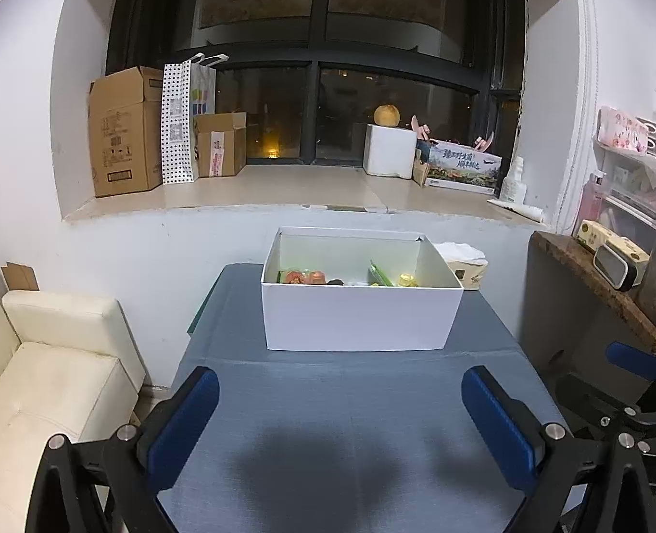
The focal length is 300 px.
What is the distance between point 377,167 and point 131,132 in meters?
0.82

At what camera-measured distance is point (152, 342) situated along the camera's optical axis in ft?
2.64

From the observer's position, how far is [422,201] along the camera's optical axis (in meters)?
0.77

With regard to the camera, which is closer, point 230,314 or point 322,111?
point 230,314

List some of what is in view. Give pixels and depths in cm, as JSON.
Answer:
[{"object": "white box", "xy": [358, 317], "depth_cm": 40.3}, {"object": "blue-grey table", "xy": [348, 412], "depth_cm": 34.4}]

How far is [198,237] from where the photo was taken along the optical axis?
65.7 cm

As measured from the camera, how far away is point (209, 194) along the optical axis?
725 mm

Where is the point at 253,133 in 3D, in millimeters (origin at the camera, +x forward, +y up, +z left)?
(1068, 531, 300)

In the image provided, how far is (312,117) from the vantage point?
1.03 metres

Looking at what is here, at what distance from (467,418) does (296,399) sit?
0.763 ft

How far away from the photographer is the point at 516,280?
802mm

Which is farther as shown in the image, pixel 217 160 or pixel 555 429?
pixel 217 160

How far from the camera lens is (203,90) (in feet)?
2.72

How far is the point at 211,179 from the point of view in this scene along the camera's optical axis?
864 mm

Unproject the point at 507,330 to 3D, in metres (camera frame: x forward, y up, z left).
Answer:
(0.494, -0.122, -0.351)

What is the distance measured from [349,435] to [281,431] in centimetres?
8.2

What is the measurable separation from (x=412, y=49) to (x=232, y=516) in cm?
140.3
